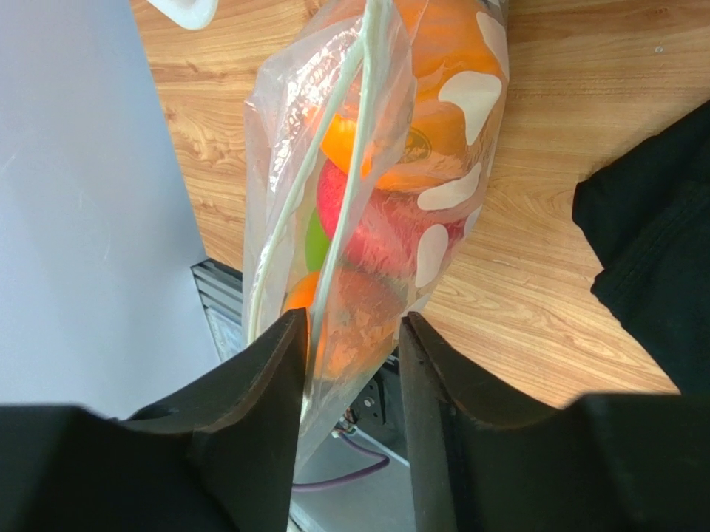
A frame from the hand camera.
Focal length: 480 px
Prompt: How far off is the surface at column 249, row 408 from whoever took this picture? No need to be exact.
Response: ~0.08 meters

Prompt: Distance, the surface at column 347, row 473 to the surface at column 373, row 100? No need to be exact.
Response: ~0.64 meters

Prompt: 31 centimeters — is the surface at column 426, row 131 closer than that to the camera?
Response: Yes

